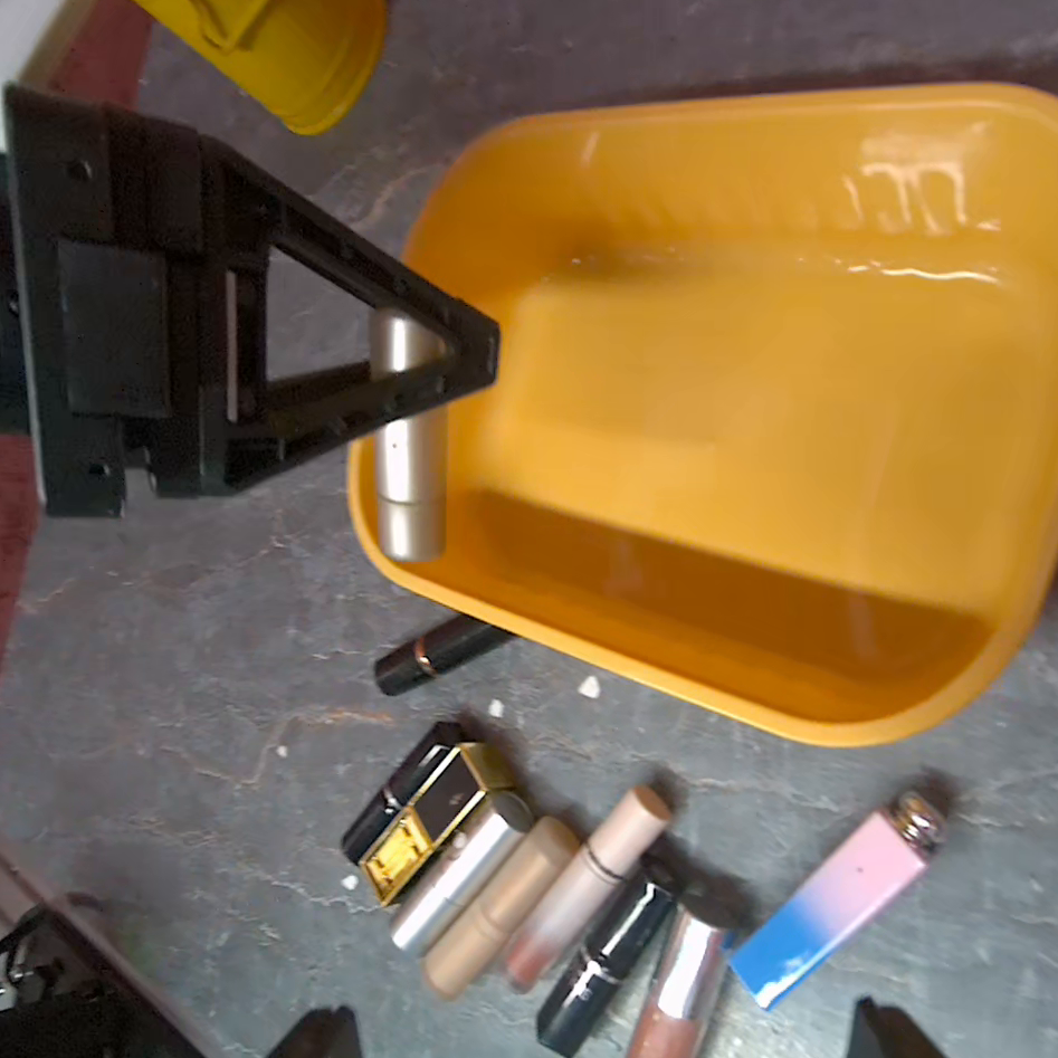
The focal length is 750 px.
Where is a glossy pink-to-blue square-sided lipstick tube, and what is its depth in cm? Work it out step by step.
Position in the image: (879, 858)
Endpoints: (742, 981), (935, 810)
Apparent size = sqrt((935 - 742)^2 + (981 - 810)^2) = 258 px
Physical size: about 8.0 cm
Depth = focal length * physical size / apparent size = 750 * 8.0 / 258 = 23.3 cm
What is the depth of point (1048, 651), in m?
0.23
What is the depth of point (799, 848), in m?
0.26
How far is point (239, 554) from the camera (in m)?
0.44
